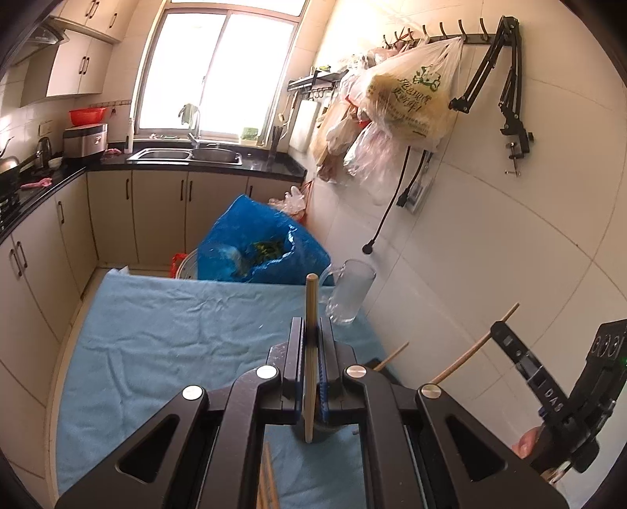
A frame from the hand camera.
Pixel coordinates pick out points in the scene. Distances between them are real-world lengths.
Could you work out the distance between pixel column 404, row 184 and pixel column 232, row 215?
Answer:
The estimated distance from pixel column 232, row 215 to pixel column 404, row 184 is 549 millimeters.
Could you work out the distance between pixel column 252, row 172 and pixel column 196, row 298?
Answer:
The estimated distance from pixel column 196, row 298 to pixel column 252, row 172 is 1022 millimeters.
Could you work out the distance between pixel column 480, row 334 and pixel column 176, row 415?
Answer:
The estimated distance from pixel column 176, row 415 to pixel column 480, row 334 is 559 millimeters.
Of pixel column 480, row 334 and pixel column 401, row 394, which one is farther from the camera?
Answer:
Comparing pixel column 480, row 334 and pixel column 401, row 394, the more distant object is pixel column 480, row 334.
I'm trying to figure out if pixel column 176, row 415 or pixel column 404, row 184 is closer to the camera. Which?
Answer:
Pixel column 176, row 415 and pixel column 404, row 184 differ in depth, and the closer of them is pixel column 176, row 415.
Could you estimate how far pixel column 232, row 215 is from the camera?
Answer:
The camera sees pixel column 232, row 215 at a depth of 755 millimeters.
